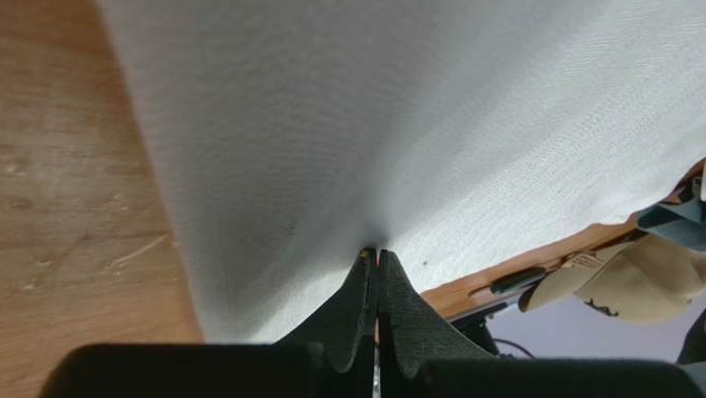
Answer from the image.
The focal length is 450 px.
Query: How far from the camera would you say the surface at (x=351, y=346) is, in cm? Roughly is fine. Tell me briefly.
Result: In this image, the depth of the surface at (x=351, y=346) is roughly 7 cm.
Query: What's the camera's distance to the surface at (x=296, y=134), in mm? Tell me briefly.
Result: In this image, the depth of the surface at (x=296, y=134) is roughly 77 mm.
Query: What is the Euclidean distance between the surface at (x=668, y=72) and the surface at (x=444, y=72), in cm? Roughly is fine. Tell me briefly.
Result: The estimated distance from the surface at (x=444, y=72) to the surface at (x=668, y=72) is 9 cm.
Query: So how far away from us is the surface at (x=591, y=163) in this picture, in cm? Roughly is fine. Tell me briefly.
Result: Along the camera's viewing axis, the surface at (x=591, y=163) is 17 cm out.
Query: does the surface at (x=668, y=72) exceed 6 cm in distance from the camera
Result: yes
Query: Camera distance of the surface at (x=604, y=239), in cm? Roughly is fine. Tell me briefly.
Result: Seen from the camera, the surface at (x=604, y=239) lies at a depth of 51 cm.
